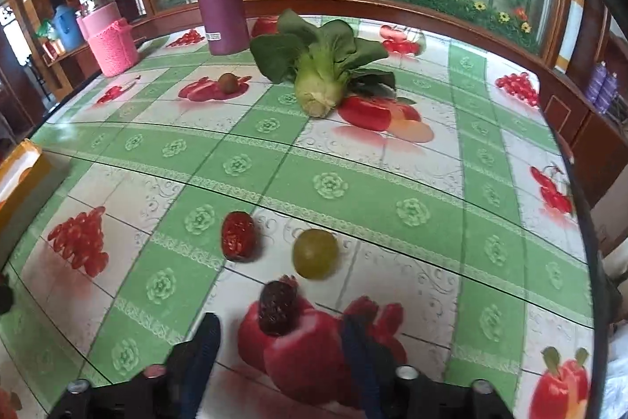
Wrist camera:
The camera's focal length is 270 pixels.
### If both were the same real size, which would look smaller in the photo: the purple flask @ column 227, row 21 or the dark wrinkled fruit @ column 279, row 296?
the purple flask

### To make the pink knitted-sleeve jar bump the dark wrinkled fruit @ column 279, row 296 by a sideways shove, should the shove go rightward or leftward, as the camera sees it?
rightward

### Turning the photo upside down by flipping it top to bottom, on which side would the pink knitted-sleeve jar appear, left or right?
left

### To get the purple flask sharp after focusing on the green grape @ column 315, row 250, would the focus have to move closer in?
no

